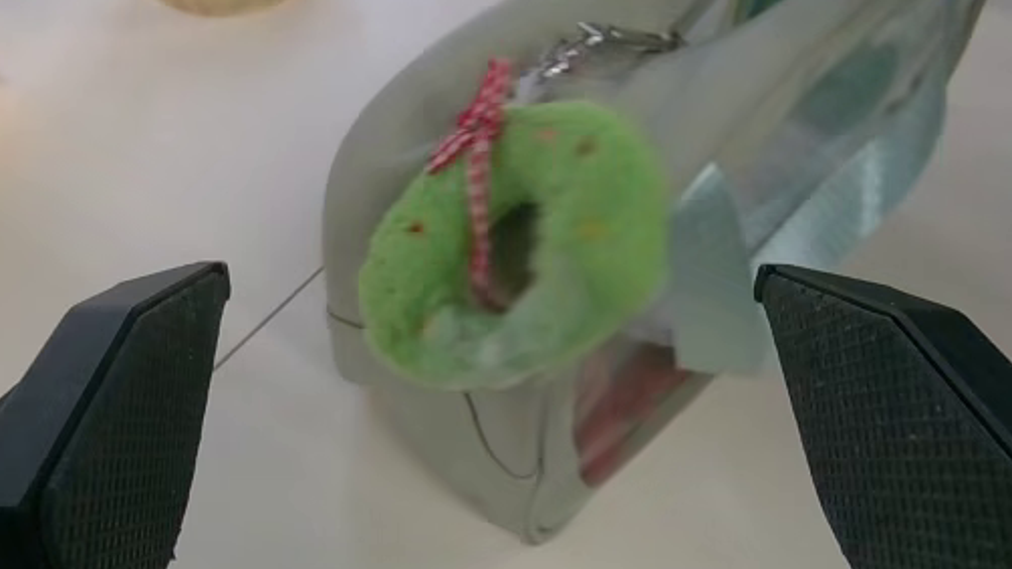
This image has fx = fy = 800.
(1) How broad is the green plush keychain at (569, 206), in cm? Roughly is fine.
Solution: 7
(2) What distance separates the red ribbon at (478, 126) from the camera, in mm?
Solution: 166
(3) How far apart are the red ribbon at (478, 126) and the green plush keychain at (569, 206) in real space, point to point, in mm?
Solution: 27
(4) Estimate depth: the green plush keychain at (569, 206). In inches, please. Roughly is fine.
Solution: 6
